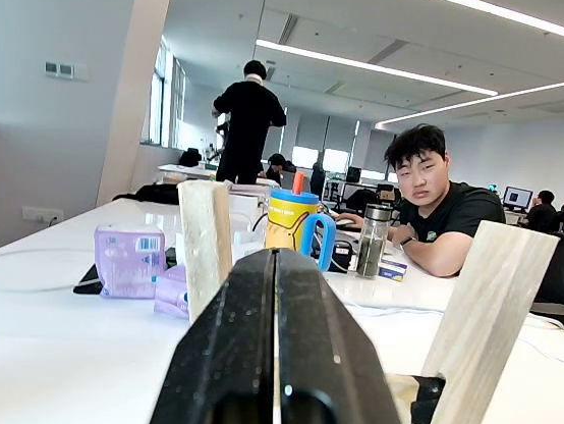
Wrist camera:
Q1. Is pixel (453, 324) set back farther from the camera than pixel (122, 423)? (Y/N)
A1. N.

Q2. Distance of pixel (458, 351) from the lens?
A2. 18 cm.

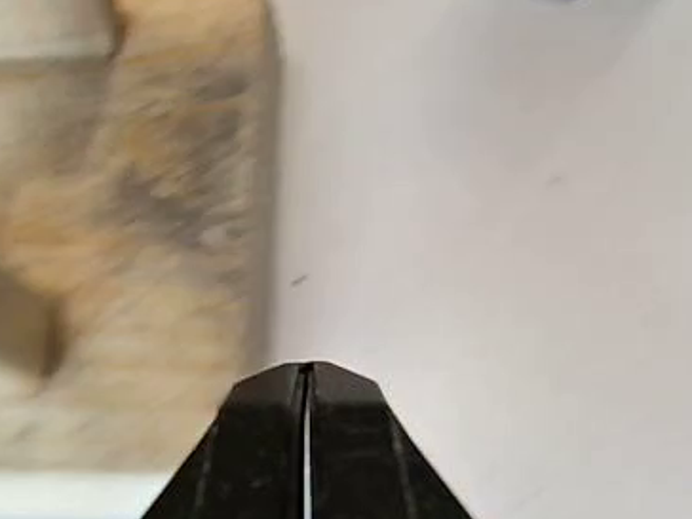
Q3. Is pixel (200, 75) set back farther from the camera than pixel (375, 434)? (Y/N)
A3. Y.

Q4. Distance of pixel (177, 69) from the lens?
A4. 16 cm.

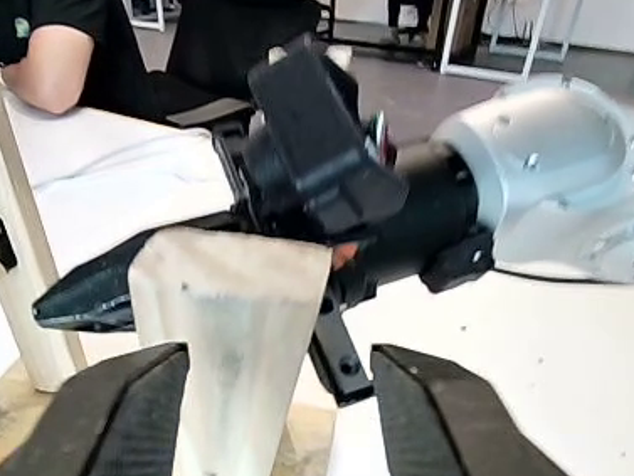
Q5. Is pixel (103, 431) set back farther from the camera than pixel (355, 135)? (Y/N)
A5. N.

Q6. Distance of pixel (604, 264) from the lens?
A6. 22 cm.

